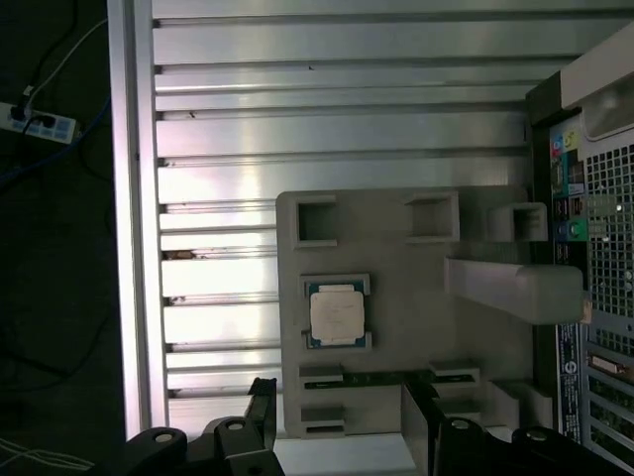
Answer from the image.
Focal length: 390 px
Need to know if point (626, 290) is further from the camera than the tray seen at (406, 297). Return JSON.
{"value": false}
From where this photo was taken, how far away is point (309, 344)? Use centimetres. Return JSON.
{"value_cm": 32.0}
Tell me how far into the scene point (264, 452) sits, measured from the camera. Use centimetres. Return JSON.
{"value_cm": 9.0}
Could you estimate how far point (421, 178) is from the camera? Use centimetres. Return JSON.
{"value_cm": 33.8}
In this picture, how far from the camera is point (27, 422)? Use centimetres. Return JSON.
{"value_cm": 114.9}
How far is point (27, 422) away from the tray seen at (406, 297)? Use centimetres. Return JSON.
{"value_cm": 133.4}
